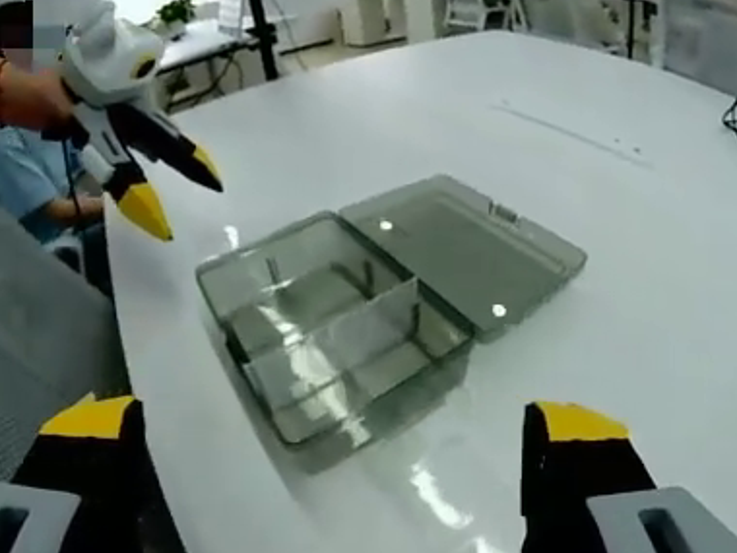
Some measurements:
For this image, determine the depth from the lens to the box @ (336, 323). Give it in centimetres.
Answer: The camera is 22.3 centimetres from the box @ (336, 323).
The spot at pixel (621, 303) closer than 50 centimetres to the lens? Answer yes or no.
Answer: yes
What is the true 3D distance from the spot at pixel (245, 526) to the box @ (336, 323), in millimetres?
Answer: It's about 126 millimetres.
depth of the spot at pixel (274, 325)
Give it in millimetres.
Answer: The spot at pixel (274, 325) sits about 293 millimetres away.
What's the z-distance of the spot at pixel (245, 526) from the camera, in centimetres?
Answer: The spot at pixel (245, 526) sits about 18.4 centimetres away.
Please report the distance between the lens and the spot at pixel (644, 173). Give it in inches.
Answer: Roughly 15.7 inches from the viewpoint.
